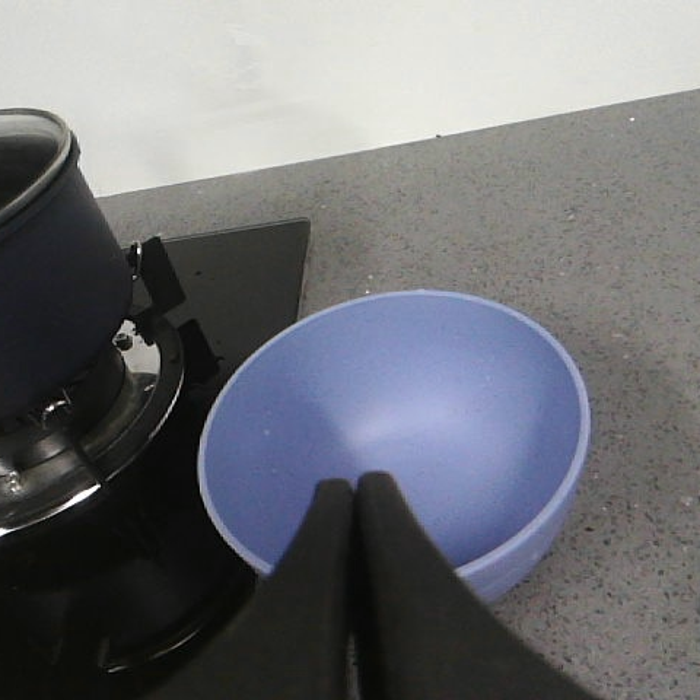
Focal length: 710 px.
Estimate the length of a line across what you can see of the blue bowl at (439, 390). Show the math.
Real size ≈ 14.8 cm
Opposite edges: (211, 415), (584, 460)
Size in pixels = sqrt((584 - 211)^2 + (460 - 415)^2) = 376 px
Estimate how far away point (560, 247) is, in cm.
45.4
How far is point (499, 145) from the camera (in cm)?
56.5
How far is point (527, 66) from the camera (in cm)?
56.3
